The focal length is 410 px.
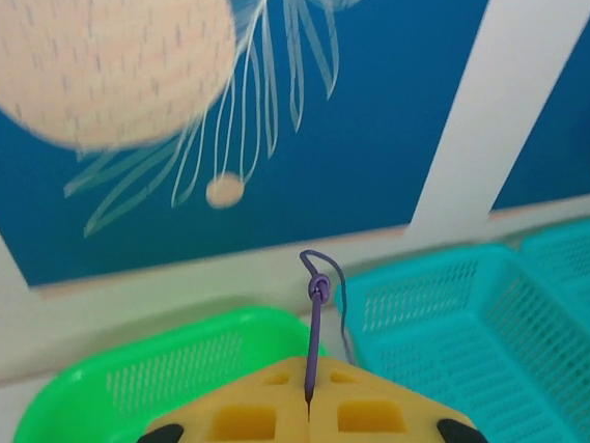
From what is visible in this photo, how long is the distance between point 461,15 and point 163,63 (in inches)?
9.76

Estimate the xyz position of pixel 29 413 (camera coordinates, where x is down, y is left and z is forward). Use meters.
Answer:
(0.156, 0.216, 0.331)

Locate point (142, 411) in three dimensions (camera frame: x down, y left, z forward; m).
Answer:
(0.193, 0.155, 0.414)

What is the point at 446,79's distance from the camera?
14.92 inches

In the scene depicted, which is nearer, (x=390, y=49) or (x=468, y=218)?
(x=390, y=49)

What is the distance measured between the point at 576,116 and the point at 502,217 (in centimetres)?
15.3

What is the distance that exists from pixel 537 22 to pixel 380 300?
12.68 inches

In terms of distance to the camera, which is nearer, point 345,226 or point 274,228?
point 274,228

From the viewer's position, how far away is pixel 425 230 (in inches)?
20.50

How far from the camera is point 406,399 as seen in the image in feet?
0.229

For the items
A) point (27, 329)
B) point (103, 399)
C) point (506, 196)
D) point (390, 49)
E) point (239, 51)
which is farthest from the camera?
point (506, 196)

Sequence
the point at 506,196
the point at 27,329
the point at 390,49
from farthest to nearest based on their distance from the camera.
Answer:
the point at 506,196
the point at 27,329
the point at 390,49

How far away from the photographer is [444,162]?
451 mm

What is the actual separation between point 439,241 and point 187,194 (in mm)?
343

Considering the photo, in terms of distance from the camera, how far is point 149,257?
0.407 meters

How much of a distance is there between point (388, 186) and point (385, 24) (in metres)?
0.173

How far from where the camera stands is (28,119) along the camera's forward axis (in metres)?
0.291

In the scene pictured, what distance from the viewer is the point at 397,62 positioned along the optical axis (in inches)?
13.86

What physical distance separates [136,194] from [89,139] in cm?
6.2

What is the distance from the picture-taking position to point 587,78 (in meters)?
0.434

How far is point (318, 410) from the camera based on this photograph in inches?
2.65

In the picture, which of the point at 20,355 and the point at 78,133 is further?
the point at 20,355

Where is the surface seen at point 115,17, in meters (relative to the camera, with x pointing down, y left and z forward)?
(-0.133, 0.116, 0.267)
